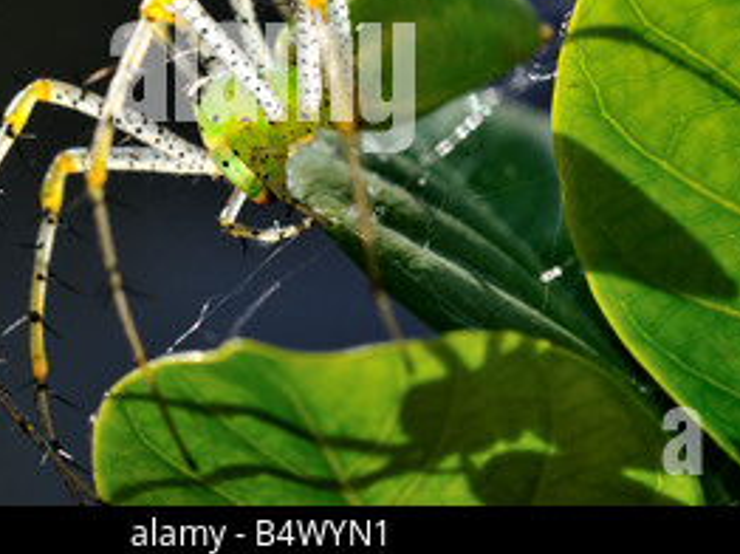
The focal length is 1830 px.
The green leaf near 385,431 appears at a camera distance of 7.9 cm.
